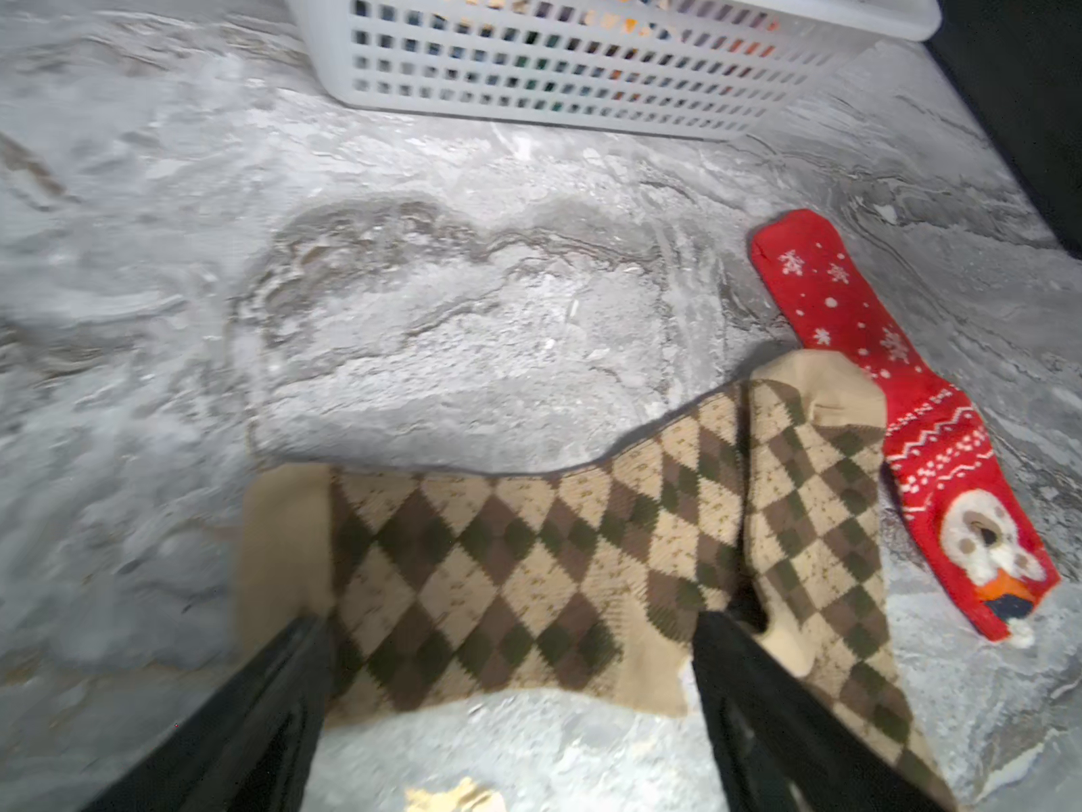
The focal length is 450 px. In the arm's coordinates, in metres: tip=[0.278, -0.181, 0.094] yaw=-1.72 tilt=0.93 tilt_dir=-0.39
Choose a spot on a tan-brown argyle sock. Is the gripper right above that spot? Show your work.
Tan-brown argyle sock: at (504, 582)
Spot straight below the gripper: (450, 628)
Error right in the image ≈ 0.021 m
Error up in the image ≈ 0.015 m
Image right, in the arm's axes = (cos(yaw), sin(yaw)) = (cos(-1.72), sin(-1.72)) = (-0.149, -0.989)
Image up, in the arm's axes = (-sin(yaw), cos(yaw)) = (0.989, -0.149)
Move = error right · image right + error up · image up = 0.021 · (-0.149, -0.989) + 0.015 · (0.989, -0.149) = (0.012, -0.023) m
Goal = tip + move = (0.278, -0.181) + (0.012, -0.023) = (0.290, -0.204) m
Length of the move = √(0.012² + (-0.023)²) = 0.026 m
Lined up (within 0.02 m)? 0.026 ≥ 0.02, so no
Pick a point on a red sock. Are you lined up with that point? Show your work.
Red sock: at (973, 531)
Spot straight below the gripper: (450, 628)
Error right in the image ≈ 0.280 m
Error up in the image ≈ 0.040 m
Image right, in the arm's axes = (cos(yaw), sin(yaw)) = (cos(-1.72), sin(-1.72)) = (-0.149, -0.989)
Image up, in the arm's axes = (-sin(yaw), cos(yaw)) = (0.989, -0.149)
Move = error right · image right + error up · image up = 0.280 · (-0.149, -0.989) + 0.040 · (0.989, -0.149) = (-0.002, -0.283) m
Goal = tip + move = (0.278, -0.181) + (-0.002, -0.283) = (0.276, -0.464) m
Length of the move = √((-0.002)² + (-0.283)²) = 0.283 m
Lined up (within 0.02 m)? 0.283 ≥ 0.02, so no
